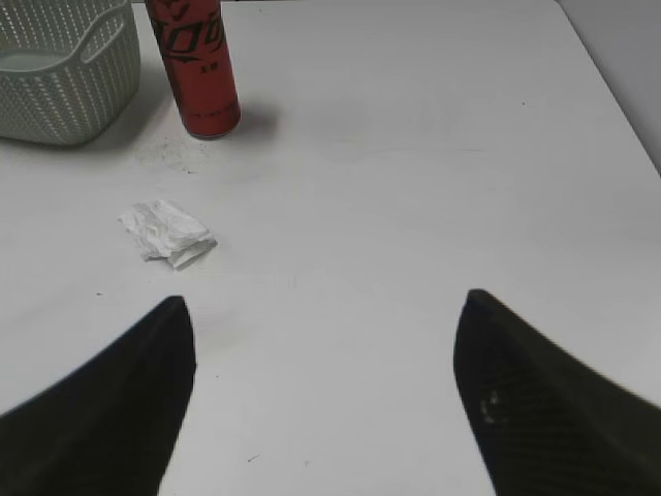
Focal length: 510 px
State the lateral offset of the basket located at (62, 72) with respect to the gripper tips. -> left by 0.194 m
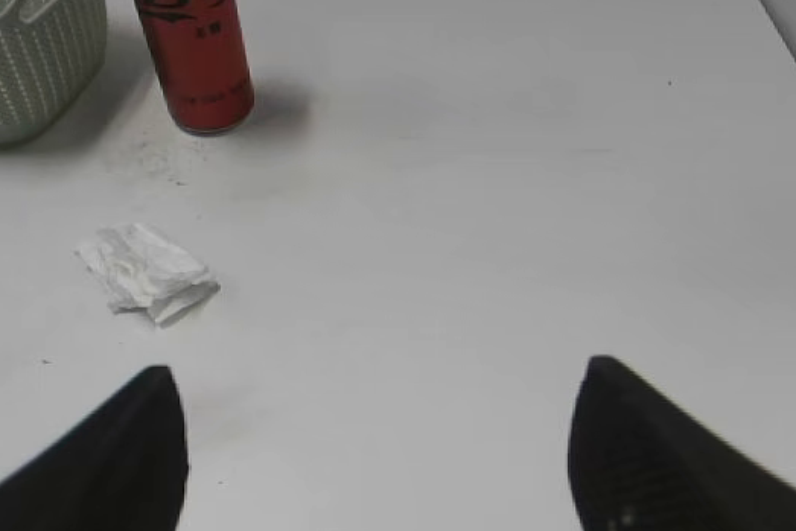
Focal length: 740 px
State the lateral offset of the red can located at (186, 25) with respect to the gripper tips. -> left by 0.098 m
